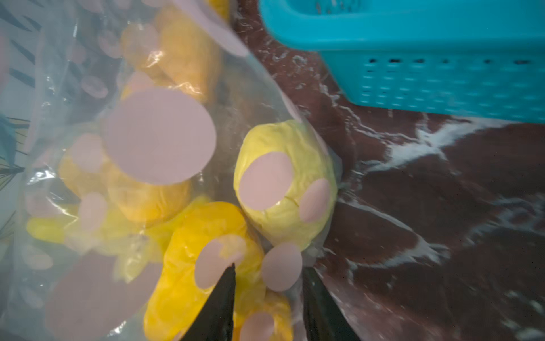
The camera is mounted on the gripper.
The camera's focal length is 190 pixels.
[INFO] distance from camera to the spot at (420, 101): 12.9 cm
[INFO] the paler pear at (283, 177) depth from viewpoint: 10.0 cm
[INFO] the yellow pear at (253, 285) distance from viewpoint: 9.9 cm
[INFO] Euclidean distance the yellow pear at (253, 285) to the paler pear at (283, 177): 5.4 cm
